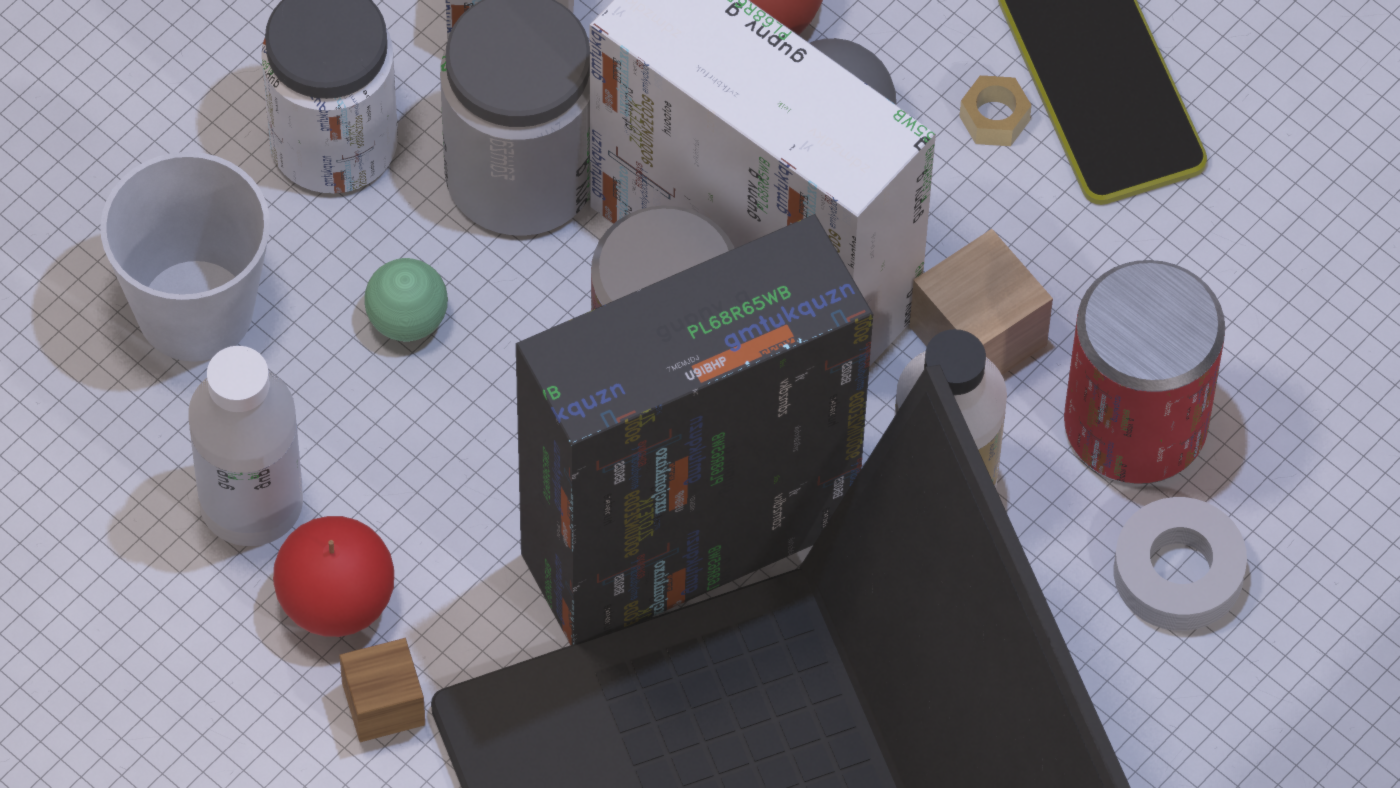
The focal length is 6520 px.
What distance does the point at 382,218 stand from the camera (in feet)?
11.108

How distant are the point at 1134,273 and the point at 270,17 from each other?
0.458 m

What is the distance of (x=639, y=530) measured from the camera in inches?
125.45

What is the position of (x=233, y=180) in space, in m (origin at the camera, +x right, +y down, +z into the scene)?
(-0.236, -0.108, 3.301)

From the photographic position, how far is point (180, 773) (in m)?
3.238

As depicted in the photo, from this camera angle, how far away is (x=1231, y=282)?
3375 mm

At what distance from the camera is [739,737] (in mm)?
3237

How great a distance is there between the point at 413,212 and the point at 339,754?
311 millimetres

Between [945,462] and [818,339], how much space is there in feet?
0.300

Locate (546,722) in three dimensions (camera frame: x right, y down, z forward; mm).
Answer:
(-76, 163, 3240)

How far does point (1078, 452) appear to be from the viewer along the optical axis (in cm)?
331.8

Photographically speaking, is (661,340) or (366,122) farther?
(366,122)

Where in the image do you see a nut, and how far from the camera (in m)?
[1000,94], 3.415 m

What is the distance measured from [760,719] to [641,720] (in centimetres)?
5.9

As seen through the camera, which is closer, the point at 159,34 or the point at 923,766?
the point at 923,766

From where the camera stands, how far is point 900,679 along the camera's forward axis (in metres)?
3.205

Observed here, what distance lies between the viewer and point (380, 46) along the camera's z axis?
330.4cm
